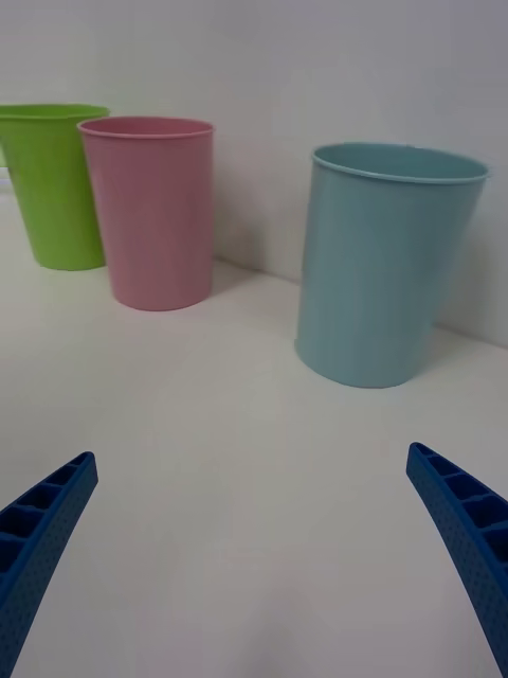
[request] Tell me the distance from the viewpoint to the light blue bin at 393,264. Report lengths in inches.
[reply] Approx. 14.4 in
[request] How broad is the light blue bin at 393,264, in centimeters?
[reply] Approx. 14.3 cm
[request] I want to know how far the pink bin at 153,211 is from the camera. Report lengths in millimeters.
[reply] Approx. 494 mm
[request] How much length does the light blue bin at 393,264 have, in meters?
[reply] Approx. 0.265 m
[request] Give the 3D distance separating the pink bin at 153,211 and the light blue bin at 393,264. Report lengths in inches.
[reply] Approx. 11.2 in
